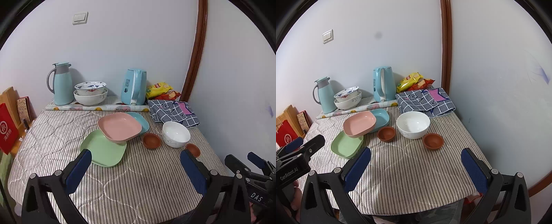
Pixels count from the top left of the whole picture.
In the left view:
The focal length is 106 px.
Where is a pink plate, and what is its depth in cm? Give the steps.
Pixel: (120, 126)
Edge pixels: (103, 133), (137, 120)
Size in pixels = sqrt((137 - 103)^2 + (133 - 120)^2) = 36 px
Real size: about 13.7 cm
Distance = focal length * real size / size in pixels = 106 * 13.7 / 36 = 40.3 cm
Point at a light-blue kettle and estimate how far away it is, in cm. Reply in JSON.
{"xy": [133, 87], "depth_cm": 52.1}
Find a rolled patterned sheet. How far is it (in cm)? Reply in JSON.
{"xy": [96, 108], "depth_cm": 50.4}
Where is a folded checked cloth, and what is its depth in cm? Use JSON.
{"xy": [172, 111], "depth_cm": 55.1}
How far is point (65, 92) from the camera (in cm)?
47.9
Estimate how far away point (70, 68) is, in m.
0.513
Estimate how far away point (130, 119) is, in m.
0.419
